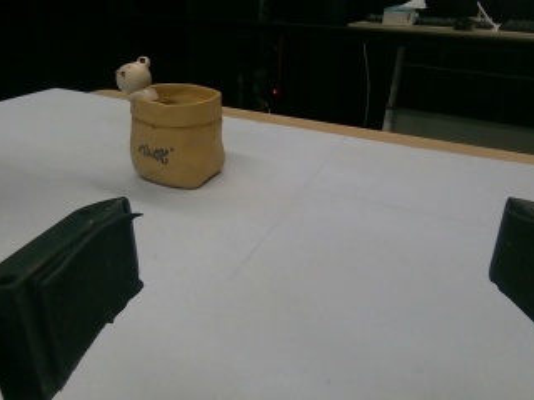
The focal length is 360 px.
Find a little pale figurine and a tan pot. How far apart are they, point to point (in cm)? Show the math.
Little pale figurine: pixel (132, 74), depth ≈ 29.1 cm
Tan pot: pixel (176, 120), depth ≈ 29.1 cm
Difference in the image plane ≈ 5.2 cm
Depth difference = 29.1 - 29.1 = 0.0 cm
Total distance = sqrt(difference in the image plane^2 + depth difference^2) = sqrt(5.2^2 + 0.0^2) = 5.2 cm
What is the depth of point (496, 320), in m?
0.203
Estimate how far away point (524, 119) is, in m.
1.478
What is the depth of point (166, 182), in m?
0.324
